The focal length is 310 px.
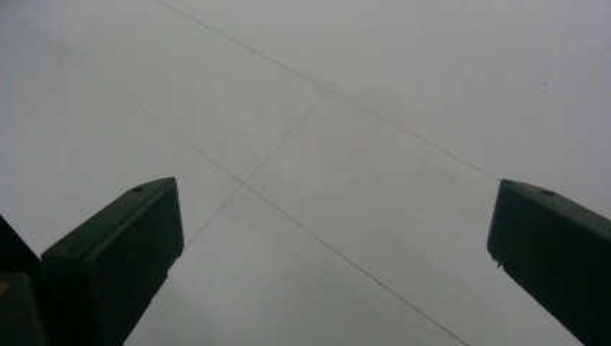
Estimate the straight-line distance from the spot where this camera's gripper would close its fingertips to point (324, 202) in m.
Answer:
0.08

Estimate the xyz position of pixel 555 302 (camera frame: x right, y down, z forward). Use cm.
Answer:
(5.6, 2.9, 6.9)

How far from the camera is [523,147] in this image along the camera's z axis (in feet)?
0.65

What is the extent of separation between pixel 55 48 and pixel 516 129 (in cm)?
37.1

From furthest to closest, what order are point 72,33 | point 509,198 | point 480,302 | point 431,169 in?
point 72,33, point 431,169, point 480,302, point 509,198

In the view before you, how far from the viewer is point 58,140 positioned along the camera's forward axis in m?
0.23

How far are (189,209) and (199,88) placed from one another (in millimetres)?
98

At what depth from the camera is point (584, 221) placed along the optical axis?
0.209ft

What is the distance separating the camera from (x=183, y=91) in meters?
0.24

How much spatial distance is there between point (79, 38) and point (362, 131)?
0.26 meters

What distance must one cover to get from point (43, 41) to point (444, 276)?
14.47 inches

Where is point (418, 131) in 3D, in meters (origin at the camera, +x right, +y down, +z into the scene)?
(0.076, -0.027, 0.209)

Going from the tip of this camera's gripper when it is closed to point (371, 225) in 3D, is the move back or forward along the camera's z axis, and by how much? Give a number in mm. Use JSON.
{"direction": "forward", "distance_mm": 70}

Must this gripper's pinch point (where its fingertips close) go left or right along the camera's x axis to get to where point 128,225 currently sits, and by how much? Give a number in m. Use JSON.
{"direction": "left", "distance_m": 0.047}

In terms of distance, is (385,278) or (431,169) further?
(431,169)

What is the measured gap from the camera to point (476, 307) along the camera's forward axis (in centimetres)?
16.0

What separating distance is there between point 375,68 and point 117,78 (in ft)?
0.67

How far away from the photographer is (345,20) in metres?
0.26

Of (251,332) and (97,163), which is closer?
(251,332)

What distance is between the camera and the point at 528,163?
0.634ft

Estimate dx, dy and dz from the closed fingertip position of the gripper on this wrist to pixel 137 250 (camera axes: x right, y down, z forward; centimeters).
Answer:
(-4.7, 1.1, -4.2)

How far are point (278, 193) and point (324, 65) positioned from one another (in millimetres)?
110

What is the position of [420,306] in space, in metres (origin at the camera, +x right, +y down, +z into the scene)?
(0.060, 0.070, 0.162)

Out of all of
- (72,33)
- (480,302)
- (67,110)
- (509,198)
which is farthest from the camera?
(72,33)

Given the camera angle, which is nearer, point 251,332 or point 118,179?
point 251,332

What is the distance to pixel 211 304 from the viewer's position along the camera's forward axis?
6.66 inches

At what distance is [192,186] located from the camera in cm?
20.2
